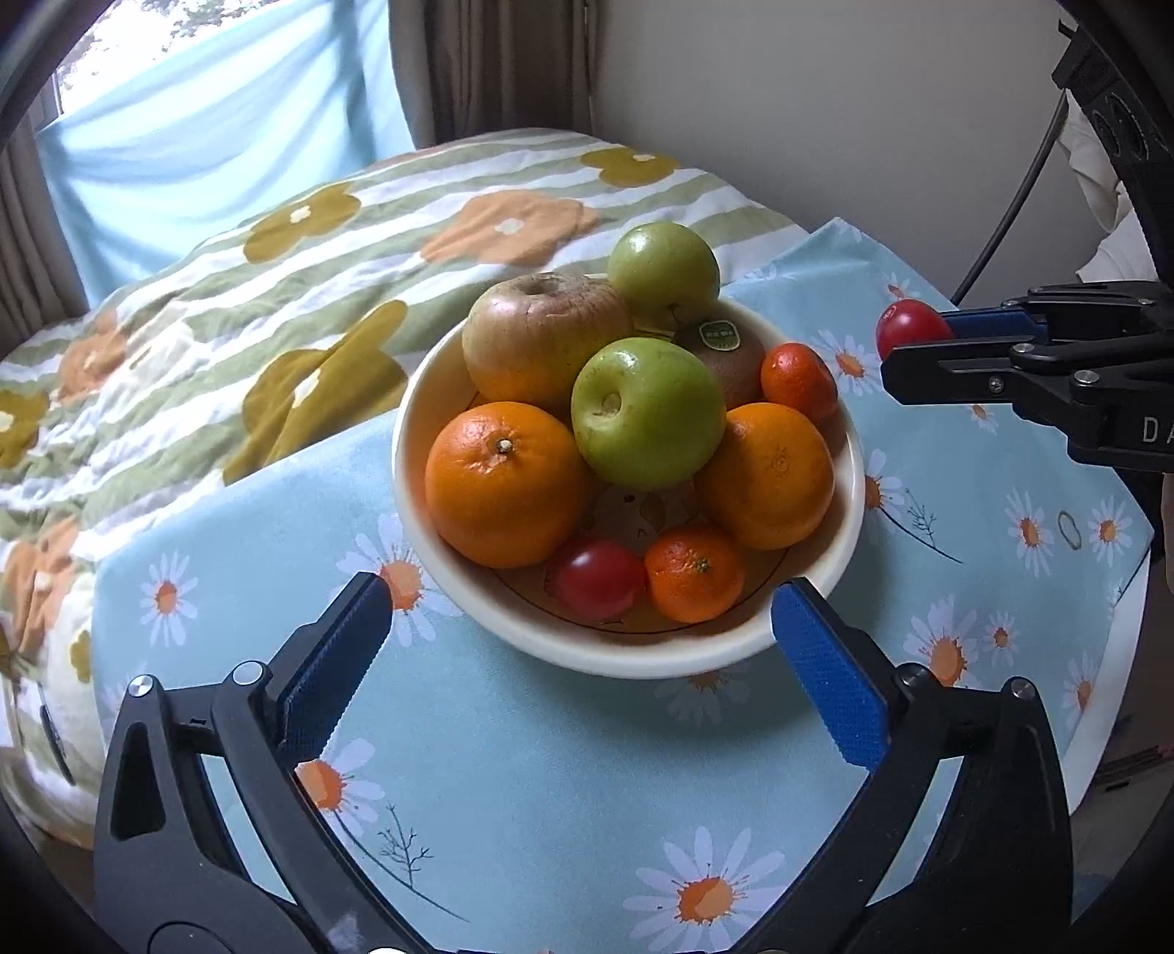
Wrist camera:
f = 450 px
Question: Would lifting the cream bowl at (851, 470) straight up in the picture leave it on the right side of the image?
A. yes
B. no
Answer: A

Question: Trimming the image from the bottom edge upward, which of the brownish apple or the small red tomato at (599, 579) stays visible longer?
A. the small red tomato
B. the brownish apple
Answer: B

